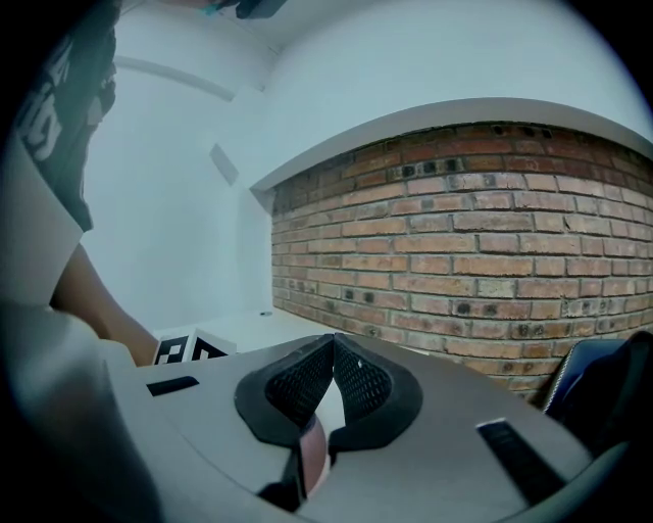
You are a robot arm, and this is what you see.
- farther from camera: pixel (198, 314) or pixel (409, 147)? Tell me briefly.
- pixel (198, 314)
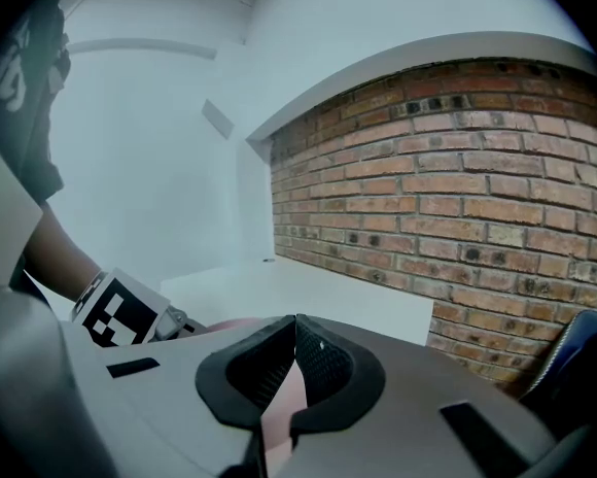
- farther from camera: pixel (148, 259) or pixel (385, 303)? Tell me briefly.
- pixel (148, 259)
